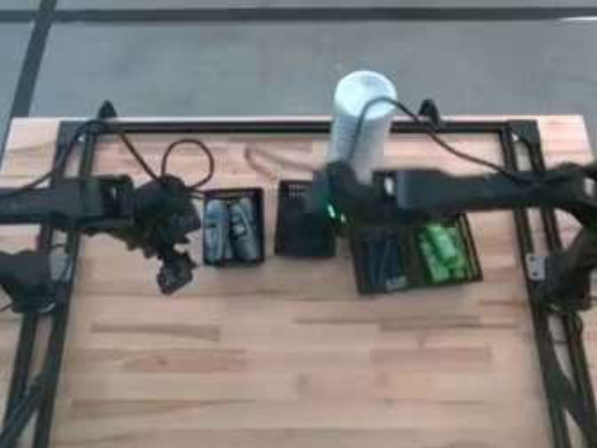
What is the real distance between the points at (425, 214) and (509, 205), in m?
0.101
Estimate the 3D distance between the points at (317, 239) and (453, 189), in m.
0.223
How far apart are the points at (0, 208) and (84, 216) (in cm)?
10.0
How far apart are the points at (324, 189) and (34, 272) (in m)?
0.493
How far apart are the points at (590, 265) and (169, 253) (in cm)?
64.0
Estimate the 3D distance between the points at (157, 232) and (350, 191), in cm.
31.1
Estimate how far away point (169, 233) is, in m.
0.878
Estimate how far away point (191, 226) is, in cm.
88.5
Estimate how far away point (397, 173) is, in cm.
75.4
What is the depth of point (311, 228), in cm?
84.5
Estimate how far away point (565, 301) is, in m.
0.913
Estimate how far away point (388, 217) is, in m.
0.732
